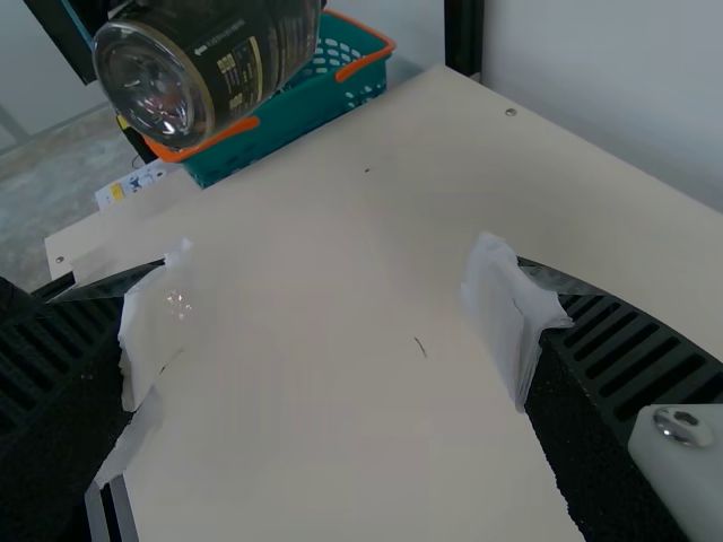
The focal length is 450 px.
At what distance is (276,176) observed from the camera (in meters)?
0.594

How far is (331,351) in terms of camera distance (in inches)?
16.75

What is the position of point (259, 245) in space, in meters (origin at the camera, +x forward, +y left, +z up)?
(0.526, 0.123, 0.030)

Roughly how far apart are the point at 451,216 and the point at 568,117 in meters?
0.236

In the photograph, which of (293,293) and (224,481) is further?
(293,293)

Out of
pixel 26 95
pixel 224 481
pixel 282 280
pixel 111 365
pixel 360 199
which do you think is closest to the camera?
pixel 111 365

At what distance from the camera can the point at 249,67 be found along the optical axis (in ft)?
0.680

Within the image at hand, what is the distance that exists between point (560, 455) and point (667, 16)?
505mm

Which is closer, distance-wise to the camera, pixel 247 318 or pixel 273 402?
pixel 273 402

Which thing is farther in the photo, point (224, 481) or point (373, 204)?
point (373, 204)

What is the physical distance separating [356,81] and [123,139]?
179.9 centimetres

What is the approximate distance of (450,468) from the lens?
0.346 m

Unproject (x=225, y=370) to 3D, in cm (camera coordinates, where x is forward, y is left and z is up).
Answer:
(43.6, 13.5, -9.9)

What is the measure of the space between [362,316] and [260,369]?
0.111 m

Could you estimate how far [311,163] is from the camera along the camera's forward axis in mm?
597

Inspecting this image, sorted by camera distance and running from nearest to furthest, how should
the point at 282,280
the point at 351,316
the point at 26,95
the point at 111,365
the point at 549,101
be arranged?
the point at 111,365 < the point at 351,316 < the point at 282,280 < the point at 549,101 < the point at 26,95

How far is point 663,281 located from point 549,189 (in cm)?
15.0

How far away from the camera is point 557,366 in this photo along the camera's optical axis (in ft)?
0.261

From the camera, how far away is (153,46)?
18.1 cm

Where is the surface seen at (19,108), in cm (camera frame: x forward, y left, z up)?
(204.9, 160.2, 75.6)

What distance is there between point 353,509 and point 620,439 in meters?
0.325

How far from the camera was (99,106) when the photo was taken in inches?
87.23

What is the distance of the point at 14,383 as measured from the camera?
6.8cm
